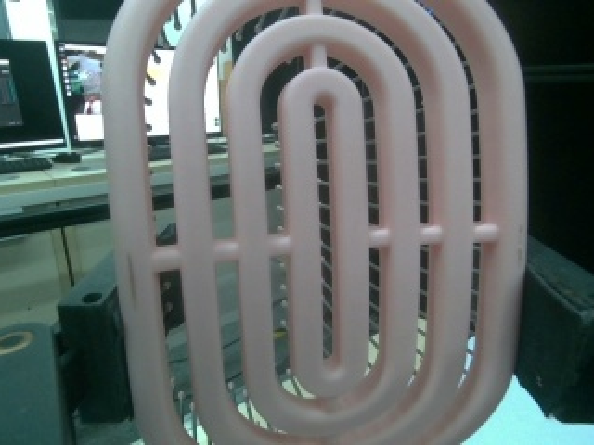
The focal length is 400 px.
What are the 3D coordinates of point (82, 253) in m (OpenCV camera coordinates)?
(-0.676, 0.097, 1.244)

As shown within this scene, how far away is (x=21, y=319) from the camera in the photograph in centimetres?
116.1

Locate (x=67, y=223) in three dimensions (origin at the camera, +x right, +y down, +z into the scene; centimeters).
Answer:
(-48.2, 0.2, 82.9)

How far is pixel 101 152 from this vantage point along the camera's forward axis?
4.872 ft

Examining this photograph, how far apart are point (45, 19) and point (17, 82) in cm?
145.5

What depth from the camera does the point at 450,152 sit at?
71 mm

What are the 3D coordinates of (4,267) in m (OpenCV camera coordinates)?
(-0.821, 0.128, 1.098)

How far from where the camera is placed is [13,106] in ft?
4.22

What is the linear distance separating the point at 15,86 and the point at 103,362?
157.3 centimetres

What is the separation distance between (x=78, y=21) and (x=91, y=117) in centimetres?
151.8

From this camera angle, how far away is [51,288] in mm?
1197

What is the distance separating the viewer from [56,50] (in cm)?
131.0

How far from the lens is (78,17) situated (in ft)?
8.11

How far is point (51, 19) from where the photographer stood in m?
2.38

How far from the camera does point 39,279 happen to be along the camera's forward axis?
116.9 centimetres

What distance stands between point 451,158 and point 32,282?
4.484 ft

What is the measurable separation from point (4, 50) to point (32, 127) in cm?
24.1
